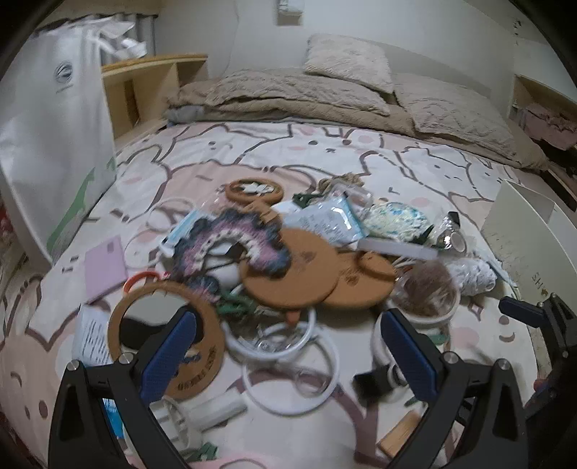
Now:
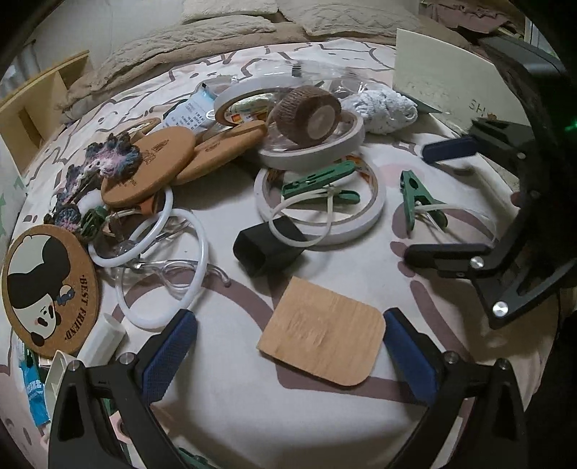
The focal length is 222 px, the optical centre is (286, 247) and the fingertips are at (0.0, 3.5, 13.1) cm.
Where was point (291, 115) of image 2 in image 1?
[421, 289]
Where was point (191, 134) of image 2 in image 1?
[334, 254]
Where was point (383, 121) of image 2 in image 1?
[469, 290]
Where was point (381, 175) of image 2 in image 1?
[453, 337]
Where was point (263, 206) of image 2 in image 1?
[379, 348]
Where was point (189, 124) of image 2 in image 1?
[328, 234]
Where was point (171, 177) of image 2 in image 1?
[318, 301]
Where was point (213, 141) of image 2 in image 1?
[350, 269]
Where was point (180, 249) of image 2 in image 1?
[309, 357]
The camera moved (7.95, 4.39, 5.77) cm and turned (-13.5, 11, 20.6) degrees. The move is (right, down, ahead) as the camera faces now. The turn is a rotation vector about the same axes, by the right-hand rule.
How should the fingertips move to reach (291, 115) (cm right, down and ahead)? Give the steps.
In image 1: (421, 289)
Lens distortion: too large to triangulate
Estimated depth: about 12.6 cm
Right of the camera: about 0.3 cm
Down from the camera: about -8.6 cm
From the fingertips = (right, down, depth) - fingertips = (0.3, -8.6, 12.6) - (0.0, 3.5, 13.1) = (0.3, -12.1, -0.5) cm
Between the fingers? no
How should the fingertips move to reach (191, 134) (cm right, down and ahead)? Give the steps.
In image 1: (334, 254)
Lens distortion: too large to triangulate
Estimated depth: about 15.4 cm
Right of the camera: about -7.9 cm
Down from the camera: about -9.3 cm
From the fingertips = (right, down, depth) - fingertips = (-7.9, -9.3, 15.4) - (0.0, 3.5, 13.1) = (-7.9, -12.8, 2.3) cm
Between the fingers? no
